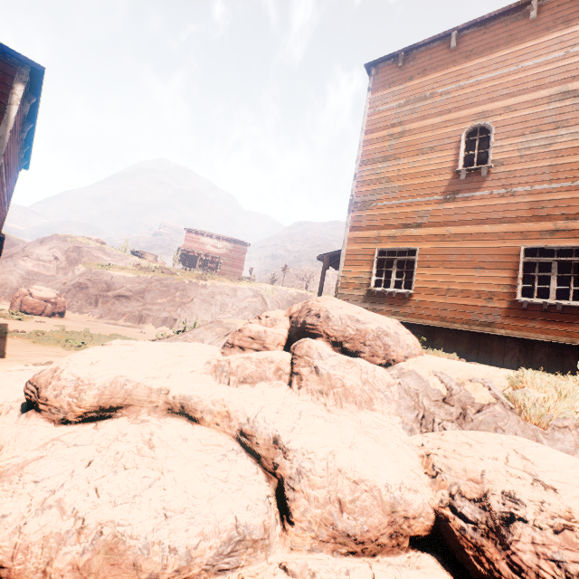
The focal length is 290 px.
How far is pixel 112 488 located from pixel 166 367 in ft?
5.58

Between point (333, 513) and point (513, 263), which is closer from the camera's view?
point (333, 513)

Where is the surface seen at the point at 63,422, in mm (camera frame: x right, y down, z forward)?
(-2216, 1310, 2842)

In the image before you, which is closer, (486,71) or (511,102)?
(511,102)

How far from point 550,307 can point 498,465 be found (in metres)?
6.66

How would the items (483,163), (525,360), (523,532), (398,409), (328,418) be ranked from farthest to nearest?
(483,163) > (525,360) > (398,409) > (328,418) > (523,532)

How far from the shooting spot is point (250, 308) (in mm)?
29109

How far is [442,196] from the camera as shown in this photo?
9.27m

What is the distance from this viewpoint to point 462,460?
9.16 ft

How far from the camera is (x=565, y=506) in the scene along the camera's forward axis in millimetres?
2061

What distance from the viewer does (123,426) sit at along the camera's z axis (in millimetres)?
2867

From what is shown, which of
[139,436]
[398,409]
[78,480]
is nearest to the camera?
[78,480]

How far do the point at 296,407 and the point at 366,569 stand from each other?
5.44 feet

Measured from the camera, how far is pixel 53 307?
21.4 meters

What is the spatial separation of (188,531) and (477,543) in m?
2.15

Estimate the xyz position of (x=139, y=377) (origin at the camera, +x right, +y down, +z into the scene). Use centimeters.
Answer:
(-168, 99, 325)

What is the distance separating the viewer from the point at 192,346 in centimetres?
568

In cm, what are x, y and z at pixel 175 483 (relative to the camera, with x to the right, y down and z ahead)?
(-94, 160, 239)

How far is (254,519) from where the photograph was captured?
2.24 meters

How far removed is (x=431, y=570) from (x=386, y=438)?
44.7 inches

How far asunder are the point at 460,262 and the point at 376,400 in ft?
21.5

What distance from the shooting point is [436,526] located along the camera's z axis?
101 inches

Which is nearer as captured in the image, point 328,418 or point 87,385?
point 87,385
